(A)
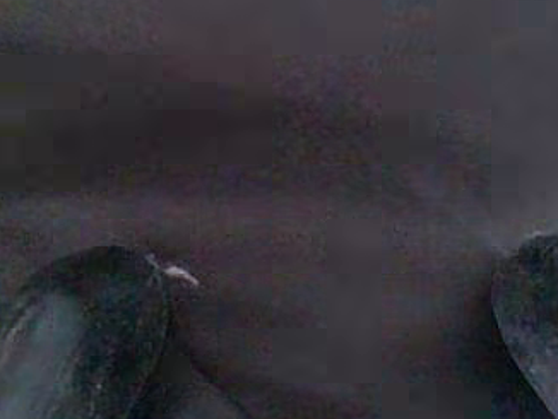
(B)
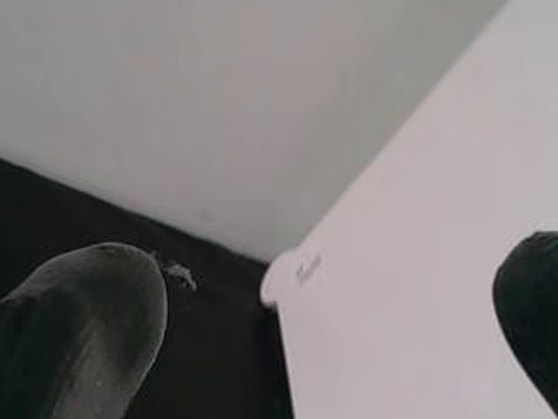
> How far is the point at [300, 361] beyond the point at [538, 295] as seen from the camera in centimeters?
44.9 centimeters
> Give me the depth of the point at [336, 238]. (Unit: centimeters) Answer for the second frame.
58.7 centimeters
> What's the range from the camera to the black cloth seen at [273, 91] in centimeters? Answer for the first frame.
10.6 centimeters
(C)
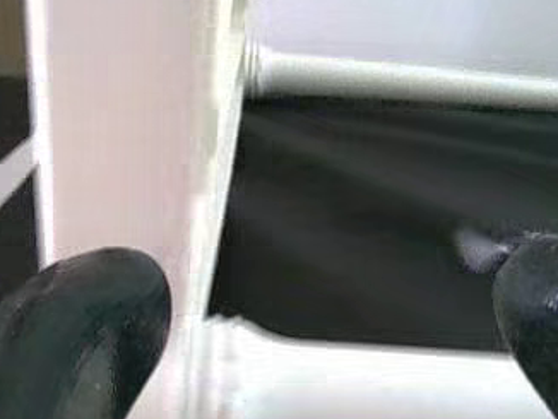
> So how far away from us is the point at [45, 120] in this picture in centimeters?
15.6 centimeters
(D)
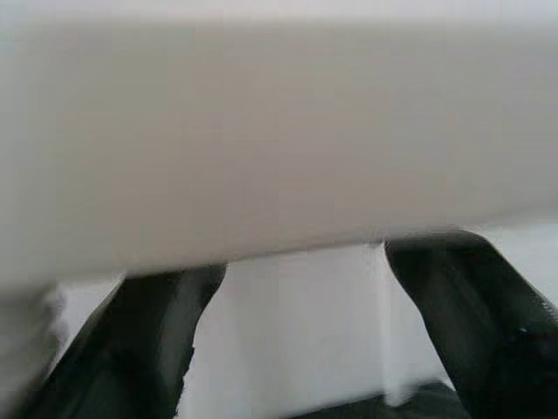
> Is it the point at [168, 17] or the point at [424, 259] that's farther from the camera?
the point at [424, 259]
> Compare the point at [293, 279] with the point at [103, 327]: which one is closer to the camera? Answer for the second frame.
the point at [103, 327]
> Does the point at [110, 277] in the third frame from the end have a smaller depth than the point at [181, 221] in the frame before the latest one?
yep
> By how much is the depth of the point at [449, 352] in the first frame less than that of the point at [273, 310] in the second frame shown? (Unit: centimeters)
50.6 centimeters
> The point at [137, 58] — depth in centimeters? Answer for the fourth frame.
5.4 centimeters
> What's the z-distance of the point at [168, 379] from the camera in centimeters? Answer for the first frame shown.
10.3 centimeters
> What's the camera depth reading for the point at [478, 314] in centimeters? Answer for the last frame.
6.3 centimeters
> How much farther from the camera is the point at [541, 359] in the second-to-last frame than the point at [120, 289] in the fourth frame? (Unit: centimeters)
2.3 centimeters
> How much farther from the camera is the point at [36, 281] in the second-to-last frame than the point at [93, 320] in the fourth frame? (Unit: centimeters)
2.0 centimeters
